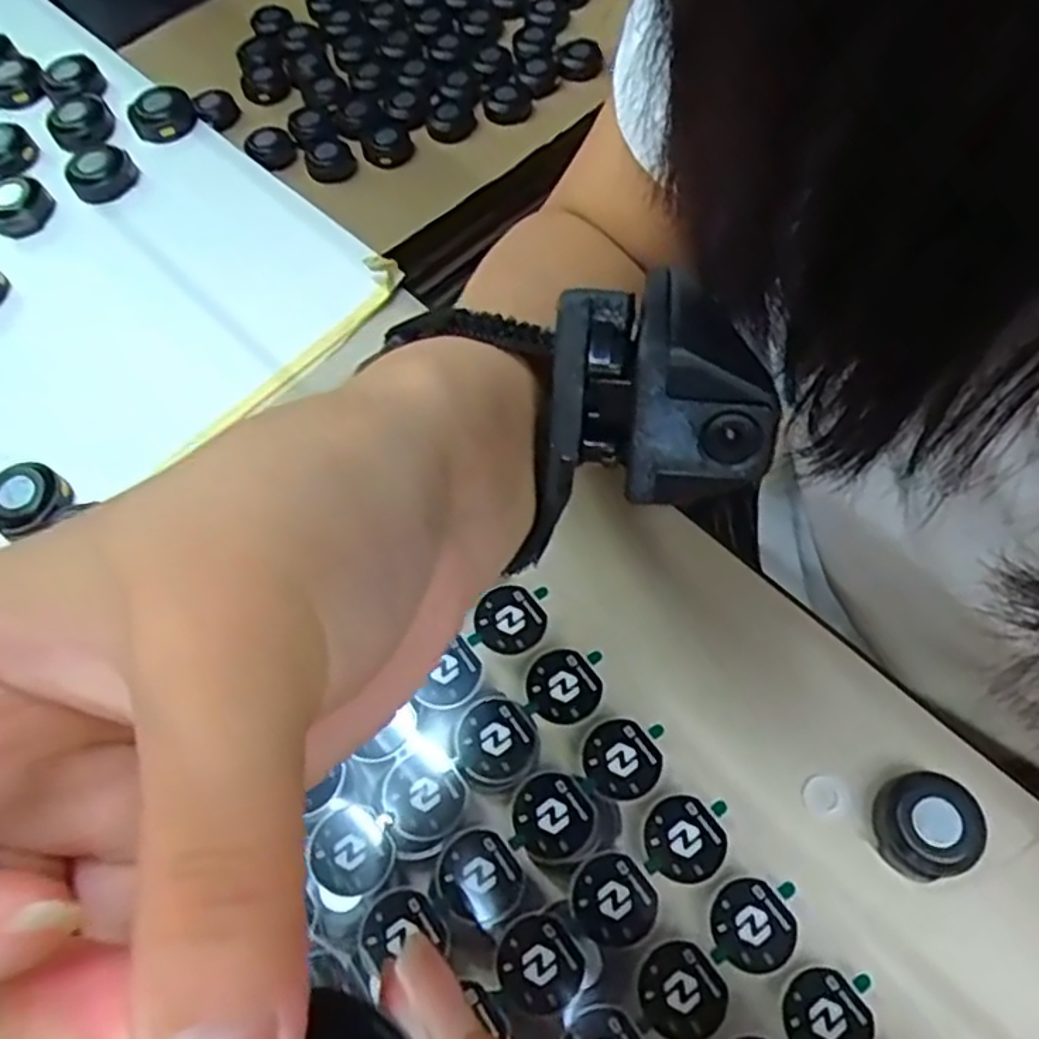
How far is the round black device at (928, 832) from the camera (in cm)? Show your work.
Edge pixels: (872, 826), (987, 826)
True size ≈ 3.4 cm
Size in the image = 987 - 872 = 115 px
Focal length ≈ 820 px
Distance = focal length · true size / size in the image = 820 · 3.4 / 115 = 24.2 cm
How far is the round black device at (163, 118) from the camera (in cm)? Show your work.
Edge pixels: (128, 115), (197, 115)
True size ≈ 3.5 cm
Size in the image = 197 - 128 = 69 px
Distance = focal length · true size / size in the image = 820 · 3.5 / 69 = 41.6 cm
